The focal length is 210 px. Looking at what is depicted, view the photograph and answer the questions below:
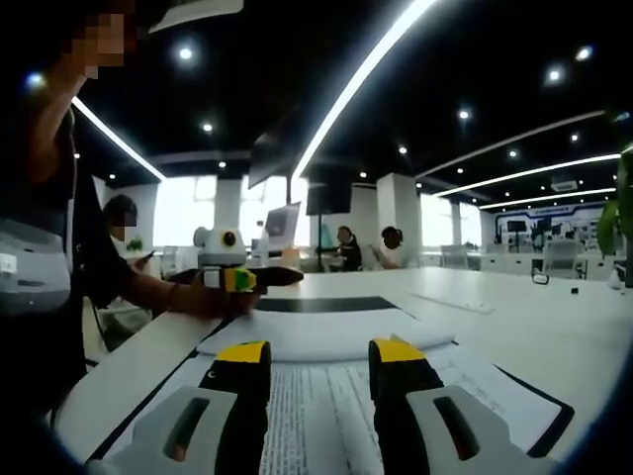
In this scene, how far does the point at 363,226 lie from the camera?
16.475 ft

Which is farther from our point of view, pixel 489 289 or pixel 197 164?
pixel 197 164

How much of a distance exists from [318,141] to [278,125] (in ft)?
7.112

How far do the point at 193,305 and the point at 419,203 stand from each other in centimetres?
562.3

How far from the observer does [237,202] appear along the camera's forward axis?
4.470 metres

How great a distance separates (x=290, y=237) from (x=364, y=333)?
82.2 cm

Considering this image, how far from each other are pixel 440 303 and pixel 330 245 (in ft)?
6.012

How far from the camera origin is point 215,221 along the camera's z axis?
14.105ft

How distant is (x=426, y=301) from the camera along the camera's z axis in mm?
427

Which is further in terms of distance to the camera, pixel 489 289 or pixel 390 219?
pixel 390 219

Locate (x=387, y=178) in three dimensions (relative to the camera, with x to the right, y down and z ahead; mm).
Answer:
(1568, -1520, 4547)

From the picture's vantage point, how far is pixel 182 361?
166mm

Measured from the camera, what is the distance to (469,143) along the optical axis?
2.931 m

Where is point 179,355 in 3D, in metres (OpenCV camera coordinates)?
(-0.161, 0.128, 0.175)

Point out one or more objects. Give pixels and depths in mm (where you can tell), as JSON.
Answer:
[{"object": "open bound document", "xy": [316, 396], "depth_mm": 138}, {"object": "white counter", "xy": [534, 327]}]

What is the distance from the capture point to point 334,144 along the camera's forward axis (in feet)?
12.090

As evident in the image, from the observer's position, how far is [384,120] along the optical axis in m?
2.847

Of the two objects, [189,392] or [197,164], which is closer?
[189,392]
